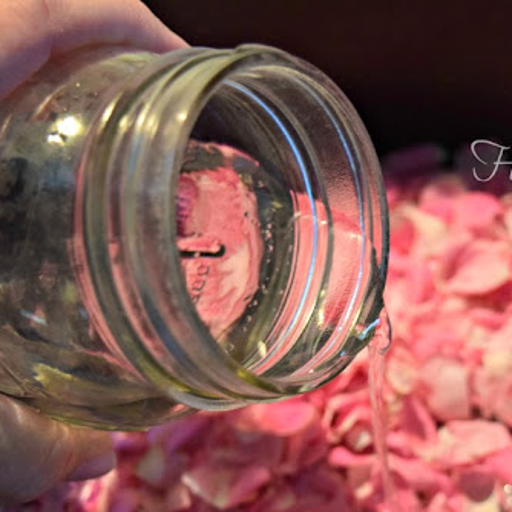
<question>Looking at the picture, what's the actual width of the jar mouth?</question>
<answer>6.7cm.</answer>
<question>the jar rim at (152, 226) or the jar mouth nearer to camera</question>
<answer>The jar rim.</answer>
<question>Checking: how far is the glass jar at (126, 253) from my camera right now?</question>
<answer>26.1cm.</answer>
